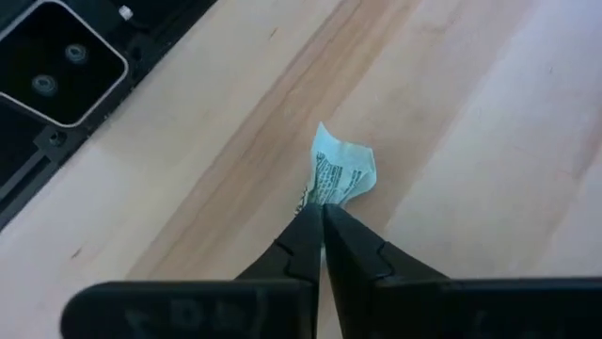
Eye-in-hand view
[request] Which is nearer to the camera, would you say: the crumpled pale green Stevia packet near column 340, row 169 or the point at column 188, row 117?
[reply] The crumpled pale green Stevia packet near column 340, row 169
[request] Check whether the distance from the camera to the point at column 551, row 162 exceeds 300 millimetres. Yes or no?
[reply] No
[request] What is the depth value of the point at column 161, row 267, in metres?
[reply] 0.121 metres
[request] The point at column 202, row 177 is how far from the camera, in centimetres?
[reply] 13.2 centimetres
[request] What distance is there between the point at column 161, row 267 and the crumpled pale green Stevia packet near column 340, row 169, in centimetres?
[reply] 8.1 centimetres
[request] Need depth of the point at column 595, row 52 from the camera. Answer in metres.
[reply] 0.119 metres
